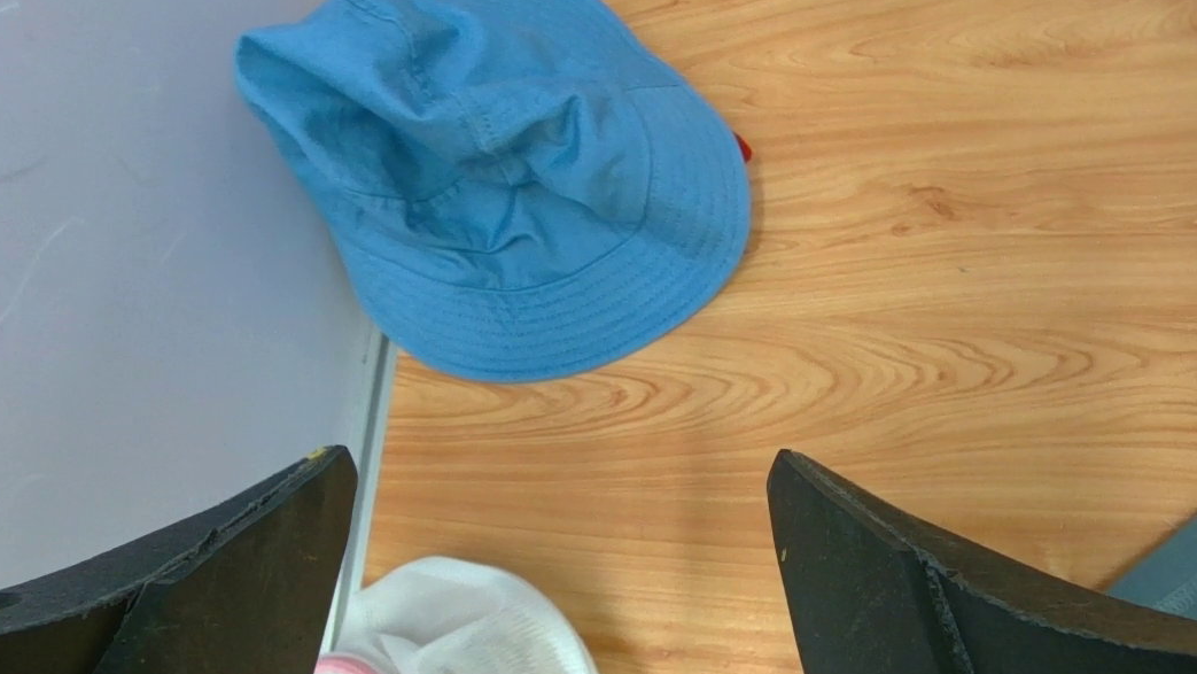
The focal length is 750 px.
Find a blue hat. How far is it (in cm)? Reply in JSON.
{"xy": [515, 161], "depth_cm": 35.4}
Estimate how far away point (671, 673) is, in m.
0.332
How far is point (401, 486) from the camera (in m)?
0.413
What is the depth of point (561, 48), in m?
0.365
